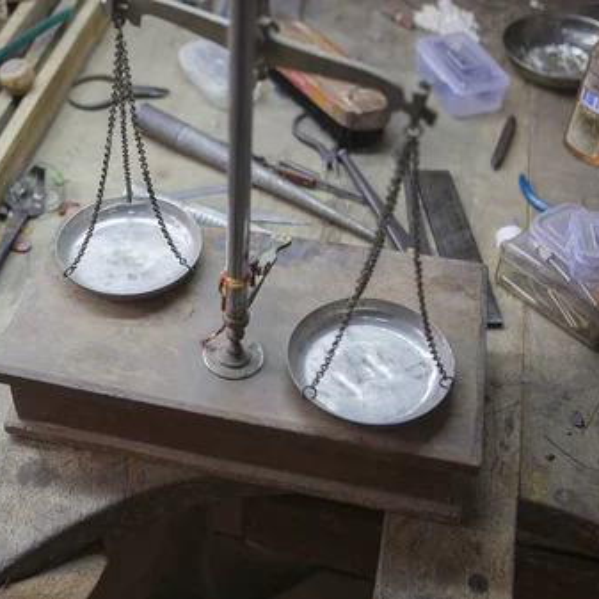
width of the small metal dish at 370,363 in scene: 10.2 centimeters
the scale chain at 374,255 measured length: 15.2 centimeters
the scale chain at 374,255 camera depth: 77.4 centimeters
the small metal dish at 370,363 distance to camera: 84.8 centimeters
